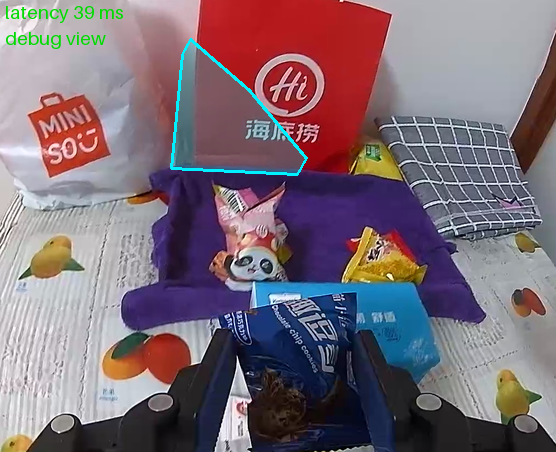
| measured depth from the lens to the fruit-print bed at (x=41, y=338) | 0.26m |
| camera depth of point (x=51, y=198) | 0.38m |
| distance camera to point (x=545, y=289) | 0.41m |
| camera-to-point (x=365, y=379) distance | 0.09m |
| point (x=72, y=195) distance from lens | 0.39m |
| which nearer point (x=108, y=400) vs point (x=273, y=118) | point (x=108, y=400) |
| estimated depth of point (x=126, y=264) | 0.34m |
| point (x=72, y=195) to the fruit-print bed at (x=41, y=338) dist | 0.21m |
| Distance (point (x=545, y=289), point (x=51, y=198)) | 0.75m |
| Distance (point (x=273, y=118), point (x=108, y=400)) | 0.36m |
